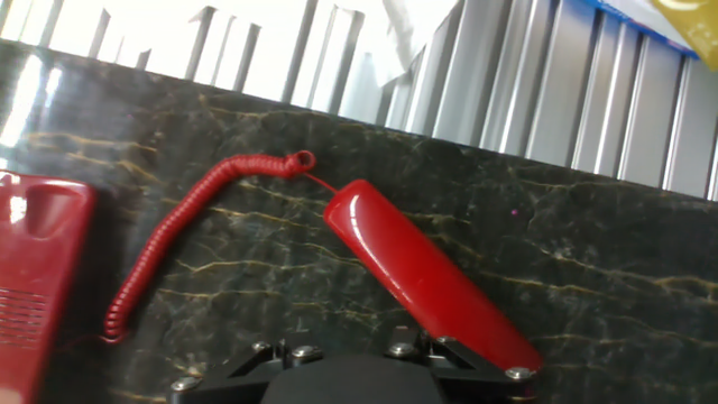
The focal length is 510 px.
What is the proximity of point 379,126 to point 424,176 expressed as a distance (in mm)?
55

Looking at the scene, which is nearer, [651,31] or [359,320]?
[359,320]

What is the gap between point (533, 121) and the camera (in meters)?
0.42

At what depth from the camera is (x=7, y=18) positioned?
0.41 m

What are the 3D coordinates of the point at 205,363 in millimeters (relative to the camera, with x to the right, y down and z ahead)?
(-118, 125, 383)

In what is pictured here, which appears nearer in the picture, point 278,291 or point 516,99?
point 278,291

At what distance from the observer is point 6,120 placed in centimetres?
39.7

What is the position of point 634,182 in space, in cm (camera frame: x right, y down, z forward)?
(22.2, -1.2, 41.6)

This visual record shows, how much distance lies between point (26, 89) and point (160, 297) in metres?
0.20

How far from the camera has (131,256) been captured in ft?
1.28

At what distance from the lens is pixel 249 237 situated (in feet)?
1.30

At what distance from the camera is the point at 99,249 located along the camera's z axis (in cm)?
38.9

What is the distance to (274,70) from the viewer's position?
41.3cm

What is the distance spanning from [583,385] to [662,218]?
148mm

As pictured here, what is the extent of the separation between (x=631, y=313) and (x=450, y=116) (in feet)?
0.69

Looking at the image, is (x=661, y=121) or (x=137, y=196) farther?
(x=661, y=121)

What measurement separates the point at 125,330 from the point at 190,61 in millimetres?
214

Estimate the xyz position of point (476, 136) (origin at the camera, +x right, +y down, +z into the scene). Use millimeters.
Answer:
(93, -50, 414)

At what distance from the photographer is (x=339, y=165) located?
40.5cm

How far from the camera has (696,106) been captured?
42.7 cm

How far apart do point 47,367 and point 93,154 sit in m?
0.16
